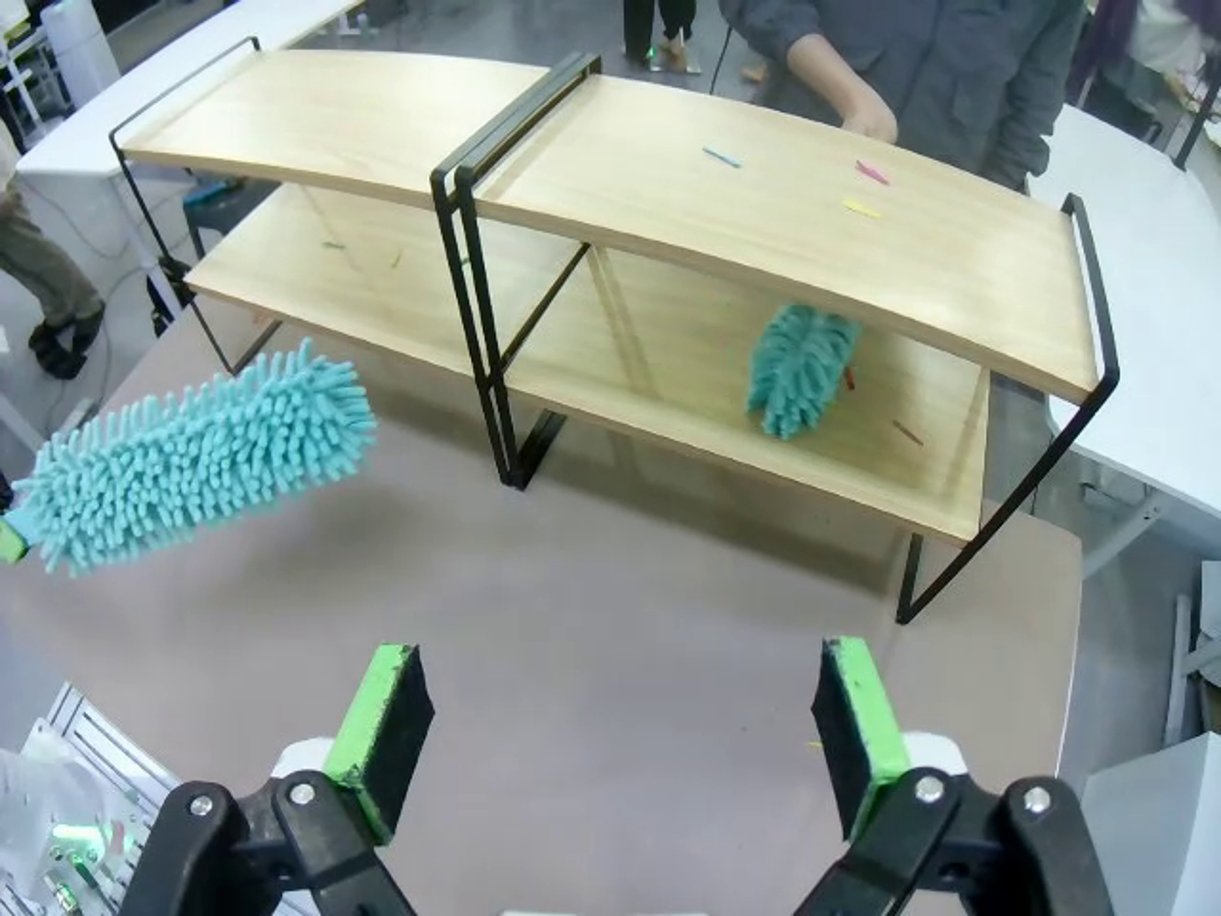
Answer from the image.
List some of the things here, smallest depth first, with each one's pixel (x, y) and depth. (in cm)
1. wooden shelf: [945, 258], 37.1 cm
2. wooden shelf: [659, 352], 56.6 cm
3. white table: [620, 653], 59.2 cm
4. white table: [1157, 231], 97.2 cm
5. white table: [79, 147], 121.0 cm

